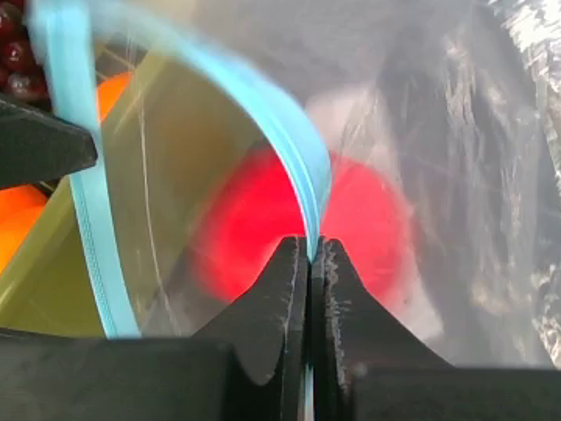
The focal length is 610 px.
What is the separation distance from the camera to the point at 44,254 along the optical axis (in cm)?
23.5

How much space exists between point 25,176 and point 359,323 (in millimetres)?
147

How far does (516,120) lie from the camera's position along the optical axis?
335 millimetres

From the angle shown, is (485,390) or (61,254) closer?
(485,390)

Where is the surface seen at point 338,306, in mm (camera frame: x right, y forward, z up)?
(9, 98, -15)

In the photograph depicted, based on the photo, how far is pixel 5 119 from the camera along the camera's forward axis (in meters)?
0.18

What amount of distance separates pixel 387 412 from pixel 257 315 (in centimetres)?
6.1

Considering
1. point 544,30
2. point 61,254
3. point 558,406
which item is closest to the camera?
point 558,406

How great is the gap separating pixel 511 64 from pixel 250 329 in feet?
1.00

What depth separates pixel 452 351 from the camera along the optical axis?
1.058ft

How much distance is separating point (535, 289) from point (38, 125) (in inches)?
10.11

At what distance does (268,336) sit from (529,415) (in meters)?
0.06

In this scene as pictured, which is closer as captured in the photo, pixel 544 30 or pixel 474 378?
pixel 474 378

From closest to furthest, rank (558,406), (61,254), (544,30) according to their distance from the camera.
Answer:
(558,406) < (61,254) < (544,30)

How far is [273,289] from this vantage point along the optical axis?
10.5cm

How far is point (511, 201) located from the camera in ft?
1.08

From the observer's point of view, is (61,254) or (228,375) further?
(61,254)

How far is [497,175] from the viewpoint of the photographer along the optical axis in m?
0.33

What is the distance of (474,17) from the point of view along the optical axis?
0.35m

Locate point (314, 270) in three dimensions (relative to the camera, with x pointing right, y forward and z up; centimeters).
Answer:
(0.7, 11.9, -1.2)

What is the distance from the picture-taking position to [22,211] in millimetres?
335

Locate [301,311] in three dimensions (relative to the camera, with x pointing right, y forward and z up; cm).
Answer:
(0.3, 9.8, -1.6)
